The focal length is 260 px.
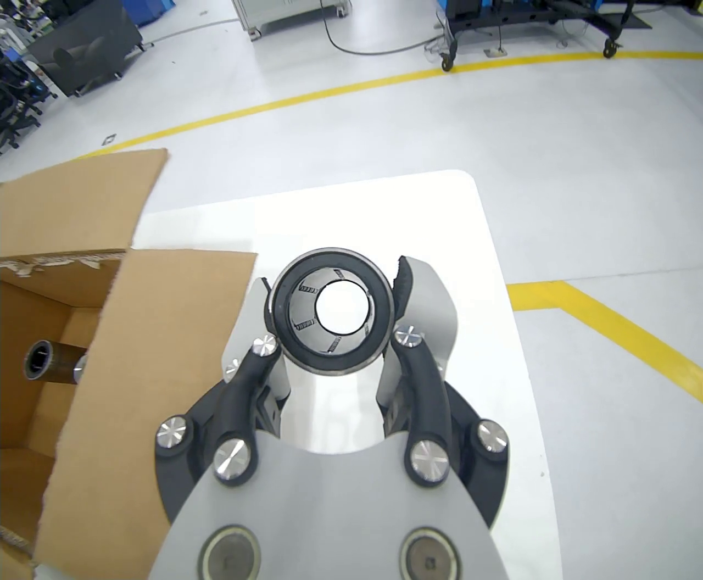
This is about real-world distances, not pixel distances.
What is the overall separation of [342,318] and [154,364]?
201 mm

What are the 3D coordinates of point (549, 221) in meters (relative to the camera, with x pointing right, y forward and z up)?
(0.818, 0.968, 0.224)

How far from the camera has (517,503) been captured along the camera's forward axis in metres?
0.22

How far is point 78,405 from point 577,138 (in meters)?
1.79

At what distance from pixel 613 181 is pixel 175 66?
3585 millimetres

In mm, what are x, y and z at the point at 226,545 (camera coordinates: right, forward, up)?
(-21, 45, -50)

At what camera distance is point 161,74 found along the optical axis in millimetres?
2438

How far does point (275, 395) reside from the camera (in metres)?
0.09

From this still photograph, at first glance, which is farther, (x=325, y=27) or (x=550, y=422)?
(x=325, y=27)

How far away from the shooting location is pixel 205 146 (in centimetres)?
170.9

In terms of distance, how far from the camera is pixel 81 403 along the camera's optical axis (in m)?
0.17

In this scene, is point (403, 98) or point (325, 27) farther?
point (325, 27)

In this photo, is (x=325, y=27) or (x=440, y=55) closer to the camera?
(x=440, y=55)

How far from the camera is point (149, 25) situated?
3303 mm

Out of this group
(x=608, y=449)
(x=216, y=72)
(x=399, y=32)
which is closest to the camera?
(x=608, y=449)

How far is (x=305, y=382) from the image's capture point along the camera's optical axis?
1.007 ft

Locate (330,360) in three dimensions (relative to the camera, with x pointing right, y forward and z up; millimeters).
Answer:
(-4, 97, -30)

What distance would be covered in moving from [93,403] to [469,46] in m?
2.44

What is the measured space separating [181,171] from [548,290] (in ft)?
6.65

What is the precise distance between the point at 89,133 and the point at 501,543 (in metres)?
3.55

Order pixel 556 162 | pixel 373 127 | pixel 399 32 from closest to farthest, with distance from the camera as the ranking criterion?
pixel 556 162 → pixel 373 127 → pixel 399 32

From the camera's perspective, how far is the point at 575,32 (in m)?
1.51

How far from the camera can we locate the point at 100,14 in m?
2.38
